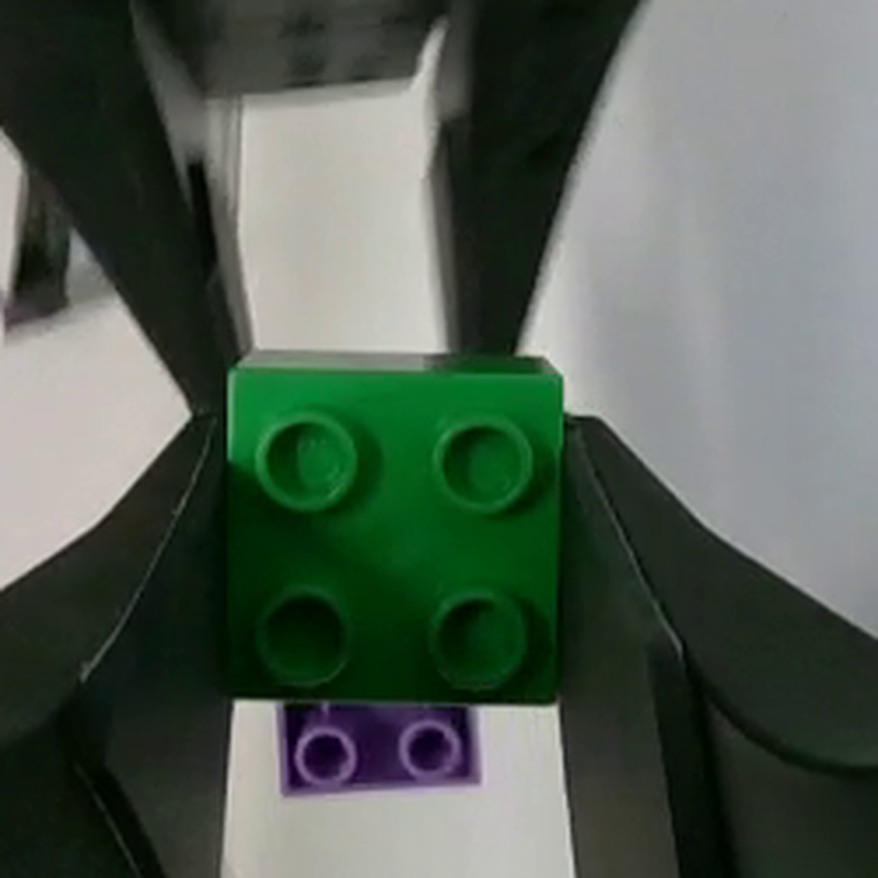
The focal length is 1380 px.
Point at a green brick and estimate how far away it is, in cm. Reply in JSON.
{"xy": [397, 536], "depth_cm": 12.8}
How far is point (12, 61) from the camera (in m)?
0.158
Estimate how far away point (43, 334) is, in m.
0.603
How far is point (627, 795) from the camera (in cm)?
9.3
